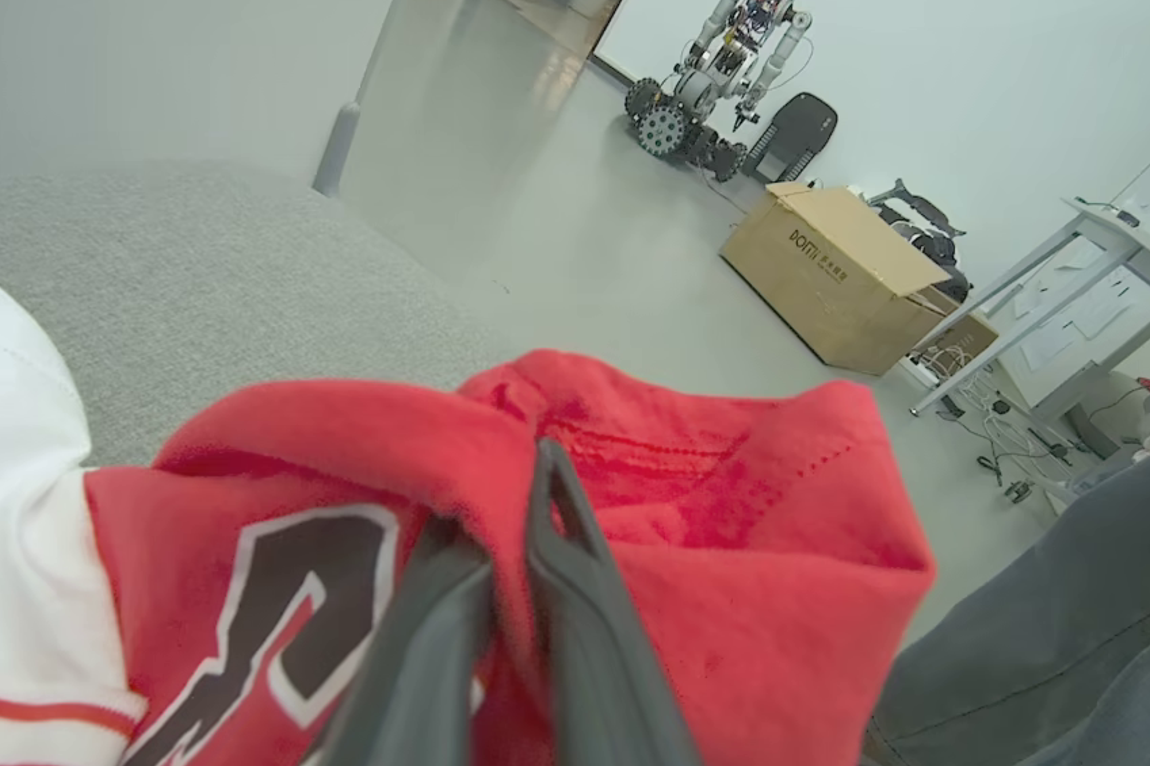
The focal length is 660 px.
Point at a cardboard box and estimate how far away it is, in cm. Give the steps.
Location: (836, 276)
Opposite edges: (754, 205), (915, 344)
Size in pixels = √((915 - 754)² + (344 - 205)²) = 213 px
Actual size ≈ 66.7 cm
Distance = focal length · actual size / size in pixels = 660 · 66.7 / 213 = 206.7 cm
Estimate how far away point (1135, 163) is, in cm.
287.2
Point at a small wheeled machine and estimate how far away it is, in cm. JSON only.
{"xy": [707, 81], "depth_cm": 298.5}
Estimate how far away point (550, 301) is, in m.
1.46
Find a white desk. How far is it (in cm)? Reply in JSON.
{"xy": [1108, 230], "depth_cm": 186.5}
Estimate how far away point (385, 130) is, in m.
1.70
